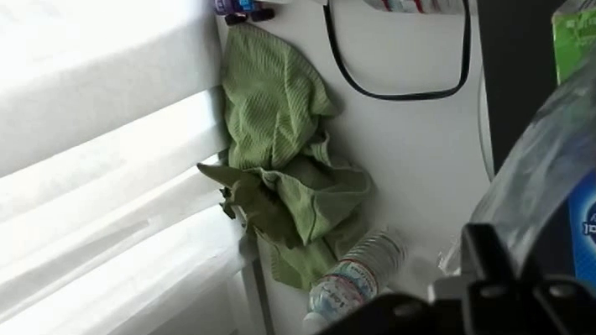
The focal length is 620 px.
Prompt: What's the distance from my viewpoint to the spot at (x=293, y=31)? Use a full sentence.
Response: From the viewpoint of this photo, the spot at (x=293, y=31) is 74.9 cm away.

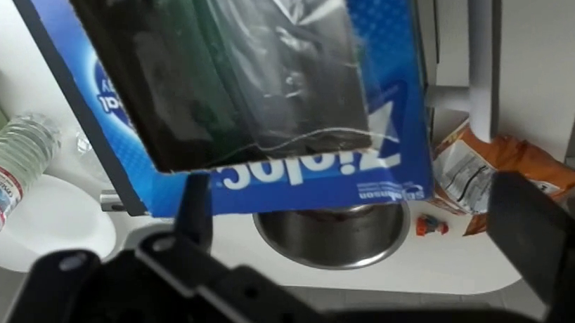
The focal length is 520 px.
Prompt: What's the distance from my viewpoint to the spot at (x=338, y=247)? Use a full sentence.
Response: From the viewpoint of this photo, the spot at (x=338, y=247) is 55.7 cm away.

